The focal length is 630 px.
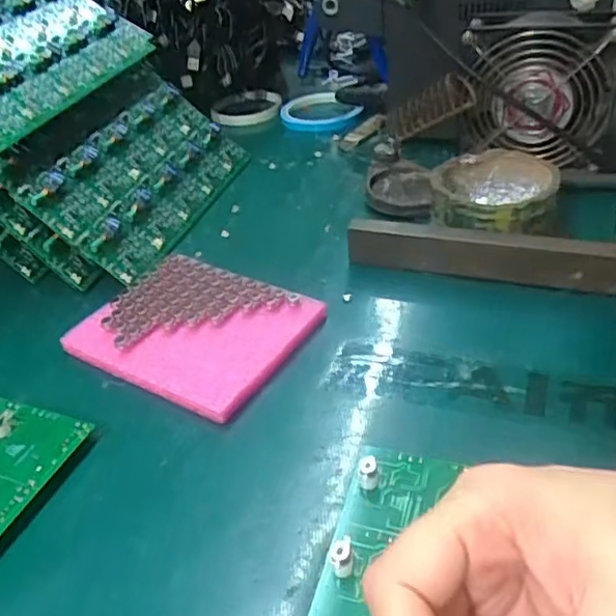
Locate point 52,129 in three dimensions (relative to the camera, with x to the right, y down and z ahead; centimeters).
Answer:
(-19.7, -13.8, 48.4)

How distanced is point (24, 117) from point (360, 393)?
0.307 metres

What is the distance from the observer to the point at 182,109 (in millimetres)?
579

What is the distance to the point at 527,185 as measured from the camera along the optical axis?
0.480 m

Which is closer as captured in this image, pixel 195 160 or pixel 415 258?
pixel 415 258

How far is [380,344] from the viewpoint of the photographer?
390 millimetres

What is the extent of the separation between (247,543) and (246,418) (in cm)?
7.7

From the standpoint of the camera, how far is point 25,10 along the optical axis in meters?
0.510

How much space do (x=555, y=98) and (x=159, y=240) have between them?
0.328 m

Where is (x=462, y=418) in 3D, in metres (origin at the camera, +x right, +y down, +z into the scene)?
(0.083, 0.060, 0.340)

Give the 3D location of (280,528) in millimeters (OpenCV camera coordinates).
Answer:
(-13, 104, 297)

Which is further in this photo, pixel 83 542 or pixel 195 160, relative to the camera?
pixel 195 160

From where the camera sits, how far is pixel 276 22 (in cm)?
65.2

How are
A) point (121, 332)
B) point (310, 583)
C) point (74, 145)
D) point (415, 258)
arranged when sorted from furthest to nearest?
1. point (74, 145)
2. point (415, 258)
3. point (121, 332)
4. point (310, 583)

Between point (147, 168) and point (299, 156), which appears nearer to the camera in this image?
point (147, 168)

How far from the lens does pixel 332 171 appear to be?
576 millimetres

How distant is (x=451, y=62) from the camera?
0.495m

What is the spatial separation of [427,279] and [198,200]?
21.5 cm

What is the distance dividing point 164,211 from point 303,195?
0.393ft

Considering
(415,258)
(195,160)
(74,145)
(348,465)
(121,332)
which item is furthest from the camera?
(195,160)

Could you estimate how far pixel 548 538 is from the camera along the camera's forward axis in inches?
6.67

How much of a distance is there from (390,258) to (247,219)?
0.459ft

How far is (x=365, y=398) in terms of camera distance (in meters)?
0.358
